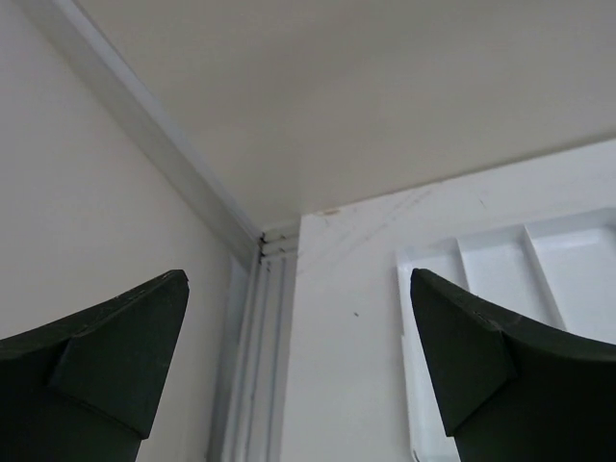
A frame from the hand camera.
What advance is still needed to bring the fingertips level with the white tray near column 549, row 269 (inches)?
6.5in

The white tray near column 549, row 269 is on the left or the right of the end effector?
right

